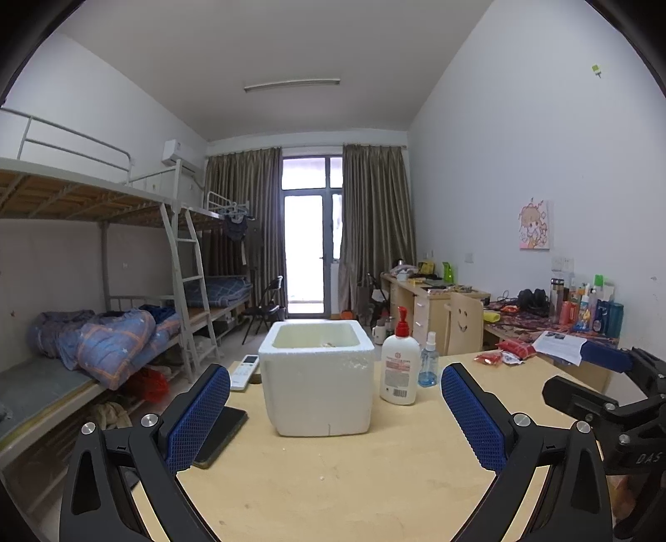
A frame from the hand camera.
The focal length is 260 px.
Q: How far is the spot at pixel <291, 385> from me, looking through this camera?
A: 36 cm or so.
Q: How far is the spot at pixel <255, 332> from me, looking through this camera?
A: 325 cm or so.
Q: How far is the spot at pixel <333, 272> from me, looking through this camera?
A: 393 cm or so.
